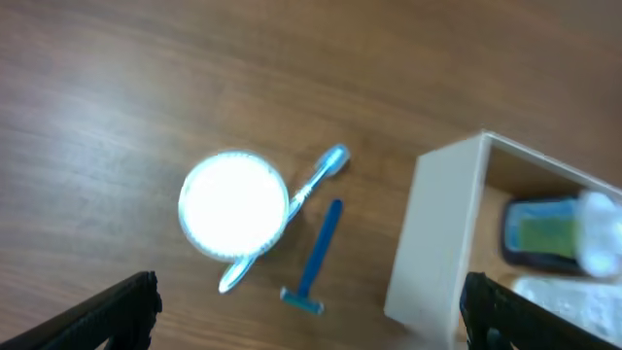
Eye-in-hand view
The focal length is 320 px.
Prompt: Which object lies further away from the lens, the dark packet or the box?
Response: dark packet

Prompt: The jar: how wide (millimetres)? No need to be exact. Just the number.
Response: 80

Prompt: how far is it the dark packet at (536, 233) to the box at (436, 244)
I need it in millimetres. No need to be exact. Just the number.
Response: 134

